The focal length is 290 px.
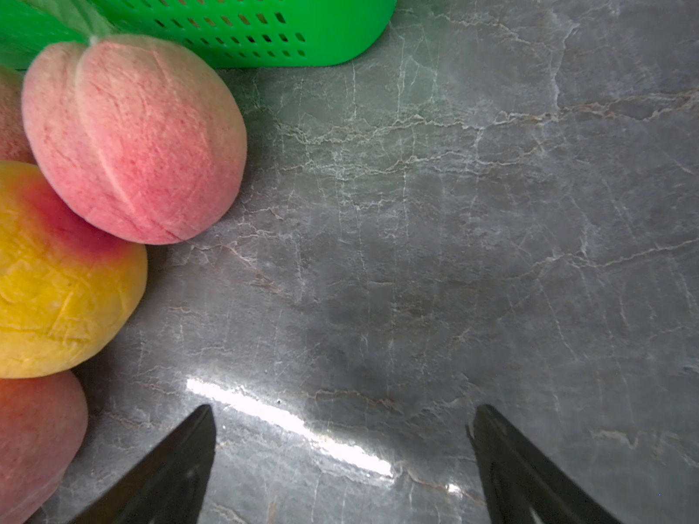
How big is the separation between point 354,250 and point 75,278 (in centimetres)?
11.1

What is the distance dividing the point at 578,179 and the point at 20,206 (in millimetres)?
217

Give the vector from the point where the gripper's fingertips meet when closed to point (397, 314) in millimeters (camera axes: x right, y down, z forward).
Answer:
(25, -26, 41)

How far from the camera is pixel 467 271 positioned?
0.14 metres

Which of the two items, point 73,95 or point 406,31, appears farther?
point 406,31

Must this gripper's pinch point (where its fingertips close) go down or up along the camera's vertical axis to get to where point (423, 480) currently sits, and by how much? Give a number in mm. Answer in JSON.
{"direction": "down", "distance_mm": 39}

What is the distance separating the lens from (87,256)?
0.11 meters

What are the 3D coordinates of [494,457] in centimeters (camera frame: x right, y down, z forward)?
(4.4, 5.6, 9.3)

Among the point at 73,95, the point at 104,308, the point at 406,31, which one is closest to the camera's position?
the point at 73,95

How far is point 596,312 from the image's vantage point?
0.13 m

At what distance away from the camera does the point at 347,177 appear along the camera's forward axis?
0.480 feet

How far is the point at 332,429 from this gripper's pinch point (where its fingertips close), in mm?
47

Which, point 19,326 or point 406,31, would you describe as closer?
point 19,326

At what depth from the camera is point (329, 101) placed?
0.15 m

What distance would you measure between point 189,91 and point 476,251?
12.9 cm

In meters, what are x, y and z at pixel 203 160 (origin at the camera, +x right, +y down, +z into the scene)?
(-0.053, -0.035, 0.105)

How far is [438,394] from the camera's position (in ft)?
0.43

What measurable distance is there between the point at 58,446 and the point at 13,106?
5.49 inches

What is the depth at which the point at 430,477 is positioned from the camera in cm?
13.0

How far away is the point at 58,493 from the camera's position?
0.502 feet

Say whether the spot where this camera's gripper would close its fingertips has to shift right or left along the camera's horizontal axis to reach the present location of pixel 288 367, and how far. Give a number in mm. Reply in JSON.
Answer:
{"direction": "left", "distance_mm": 27}

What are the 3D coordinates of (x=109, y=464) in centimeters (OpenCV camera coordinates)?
(-12.5, 9.8, 15.0)

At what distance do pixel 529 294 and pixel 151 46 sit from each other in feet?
0.56

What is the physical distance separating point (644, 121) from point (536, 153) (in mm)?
45

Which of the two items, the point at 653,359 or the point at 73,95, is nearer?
the point at 73,95

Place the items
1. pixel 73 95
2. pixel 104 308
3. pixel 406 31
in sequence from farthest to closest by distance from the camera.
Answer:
pixel 406 31 > pixel 104 308 > pixel 73 95

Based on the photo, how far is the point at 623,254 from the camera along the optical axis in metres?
0.13
